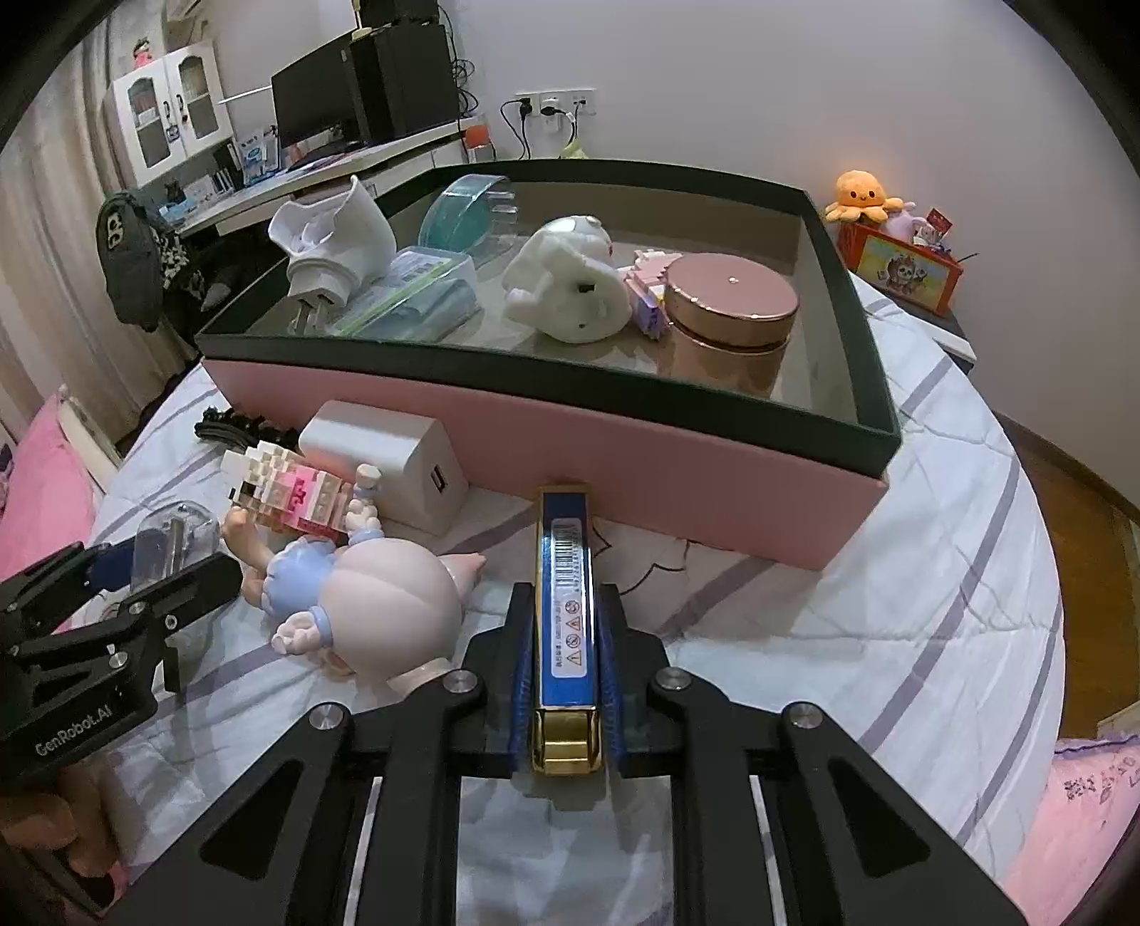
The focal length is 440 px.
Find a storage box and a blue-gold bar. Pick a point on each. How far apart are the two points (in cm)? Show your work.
Storage box: at (912, 281), depth ≈ 74.7 cm
Blue-gold bar: at (568, 721), depth ≈ 9.0 cm
Offset in the image plane ≈ 105.1 cm
Depth offset = 74.7 - 9.0 = 65.7 cm
Straight-line distance = sqrt(offset in the image plane^2 + depth offset^2) = sqrt(105.1^2 + 65.7^2) = 123.9 cm
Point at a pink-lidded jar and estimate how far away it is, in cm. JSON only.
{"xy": [730, 310], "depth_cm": 11.4}
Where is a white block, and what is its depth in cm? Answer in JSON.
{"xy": [410, 448], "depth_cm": 12.0}
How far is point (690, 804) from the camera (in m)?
0.048
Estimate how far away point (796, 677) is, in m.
0.103
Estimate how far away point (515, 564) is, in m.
0.135
